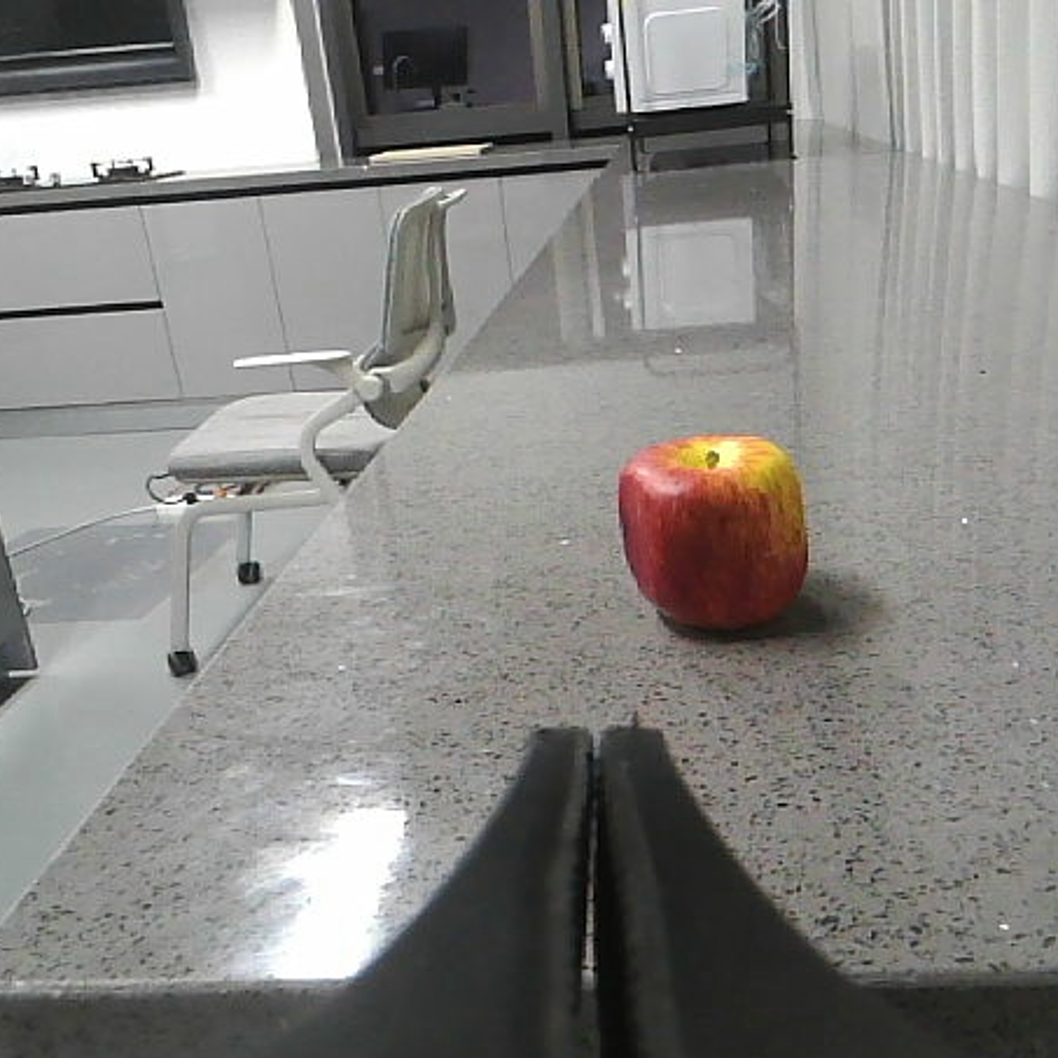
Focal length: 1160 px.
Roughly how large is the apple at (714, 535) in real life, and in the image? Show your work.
Actual size ≈ 7.8 cm
Opposite edges: (704, 434), (724, 632)
Size in the image = √((724 - 704)² + (632 - 434)²) = 199 px
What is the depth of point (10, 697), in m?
2.32
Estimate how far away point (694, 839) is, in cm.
9.7
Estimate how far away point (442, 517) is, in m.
0.58
